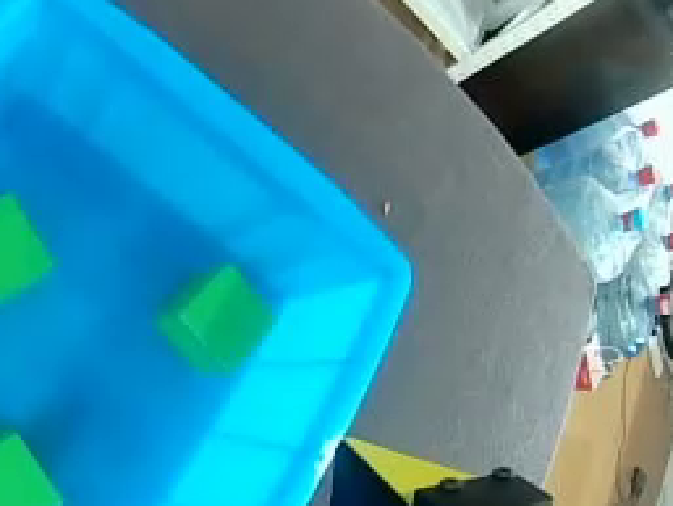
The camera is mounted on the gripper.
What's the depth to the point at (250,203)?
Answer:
0.199 m
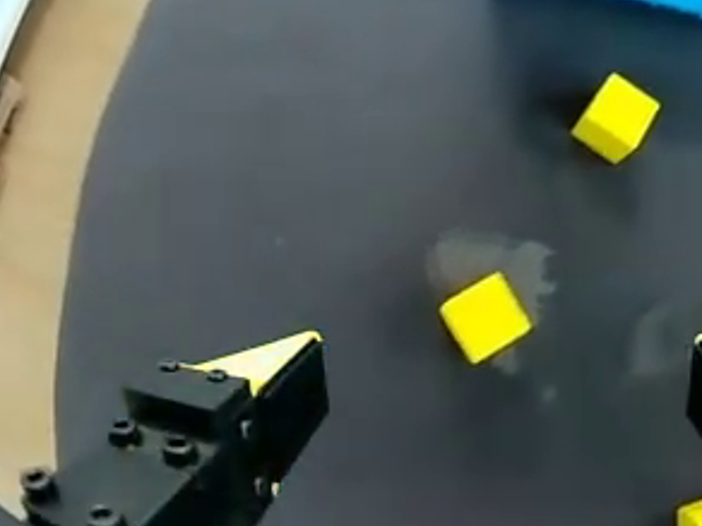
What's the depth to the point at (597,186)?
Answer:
0.241 m
